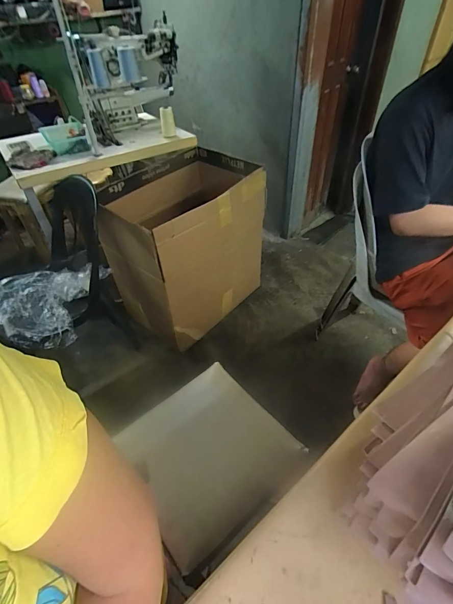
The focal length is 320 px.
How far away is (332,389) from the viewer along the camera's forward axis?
135.7cm

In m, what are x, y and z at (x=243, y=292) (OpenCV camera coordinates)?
(0.085, -0.048, 1.644)

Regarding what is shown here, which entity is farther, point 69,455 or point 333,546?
point 333,546

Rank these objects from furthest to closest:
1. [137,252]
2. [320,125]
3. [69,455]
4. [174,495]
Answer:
[320,125]
[137,252]
[174,495]
[69,455]

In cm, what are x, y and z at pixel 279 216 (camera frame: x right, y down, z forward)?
(34.6, -56.0, 209.8)

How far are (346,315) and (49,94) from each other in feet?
7.63

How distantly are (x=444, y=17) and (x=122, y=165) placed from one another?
2118mm

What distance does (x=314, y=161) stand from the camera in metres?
2.34

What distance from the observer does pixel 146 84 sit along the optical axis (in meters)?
1.61

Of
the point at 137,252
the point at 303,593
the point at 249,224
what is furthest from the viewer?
the point at 249,224

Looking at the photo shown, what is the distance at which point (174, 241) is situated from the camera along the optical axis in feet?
3.67

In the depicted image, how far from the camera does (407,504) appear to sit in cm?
28.5

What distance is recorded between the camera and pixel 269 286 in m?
1.83

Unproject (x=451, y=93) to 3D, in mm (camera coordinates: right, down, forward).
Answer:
(534, -496, 761)

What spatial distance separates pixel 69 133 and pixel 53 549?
1.50 meters

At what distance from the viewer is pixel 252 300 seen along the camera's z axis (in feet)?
5.74

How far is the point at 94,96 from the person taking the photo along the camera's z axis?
4.089 ft

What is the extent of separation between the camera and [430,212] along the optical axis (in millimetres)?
815

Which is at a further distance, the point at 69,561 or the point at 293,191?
the point at 293,191

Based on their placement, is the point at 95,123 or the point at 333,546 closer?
the point at 333,546

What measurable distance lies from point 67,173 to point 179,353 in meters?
0.89

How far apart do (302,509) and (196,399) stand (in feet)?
1.32

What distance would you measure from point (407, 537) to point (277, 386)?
1.15 metres
